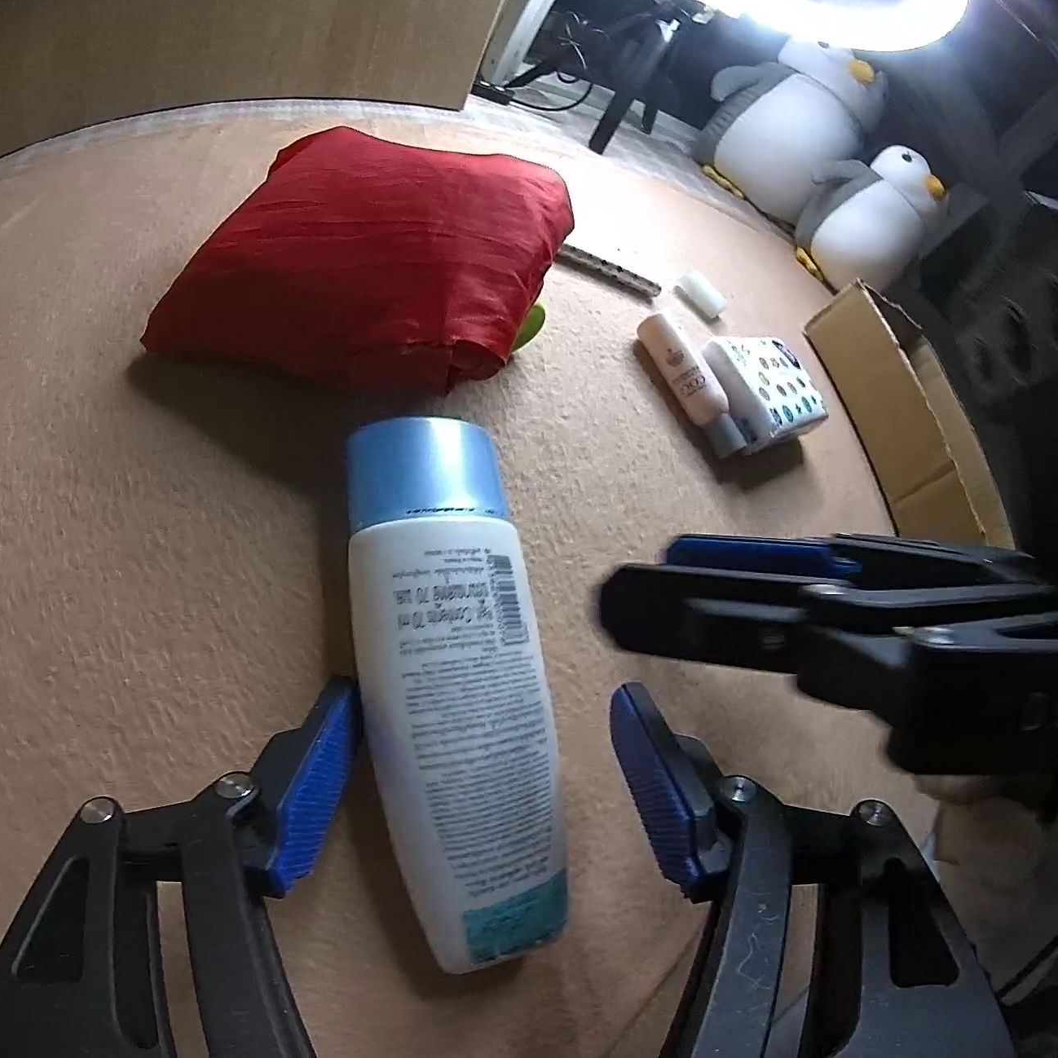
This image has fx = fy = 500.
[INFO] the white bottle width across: 1.7 in
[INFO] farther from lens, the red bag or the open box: the open box
